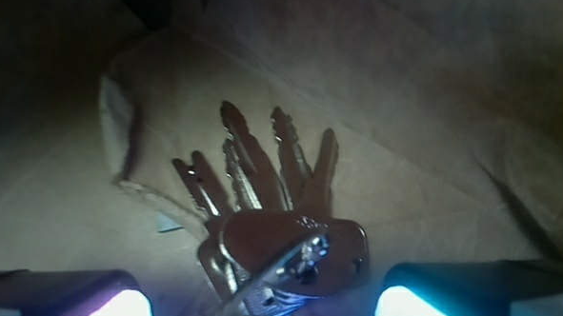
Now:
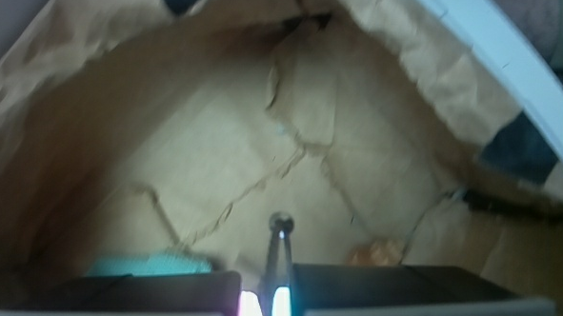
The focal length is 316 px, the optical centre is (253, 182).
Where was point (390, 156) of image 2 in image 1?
[430, 227]
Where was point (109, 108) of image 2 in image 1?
out of view
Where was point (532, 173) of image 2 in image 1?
moved
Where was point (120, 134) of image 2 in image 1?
out of view
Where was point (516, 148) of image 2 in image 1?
moved
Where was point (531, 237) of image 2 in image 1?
out of view
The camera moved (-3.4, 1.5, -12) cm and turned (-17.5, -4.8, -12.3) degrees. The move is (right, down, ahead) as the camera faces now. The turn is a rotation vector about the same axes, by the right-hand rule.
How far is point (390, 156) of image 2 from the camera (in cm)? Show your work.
Match in image 1: (430, 227)
Lens distortion: small
Corrected for the turn = (430, 227) rotated by (17.5, 4.8, 12.3) degrees = (459, 171)
Parallax in x = 459 - 390 = 69 px
Pixels from centre = 459 - 253 = 206 px
Depth = (focal length × move right - pixels from centre × move ahead) / parallax = (316 × (-3.4) - 206 × (-12)) / 69 = (-1074.4 - (-2472)) / 69 = 1397.6 / 69 = 20.3 cm
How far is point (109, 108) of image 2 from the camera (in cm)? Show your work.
Match in image 1: out of view, so can't triangulate
Depth ≈ 18.5 cm
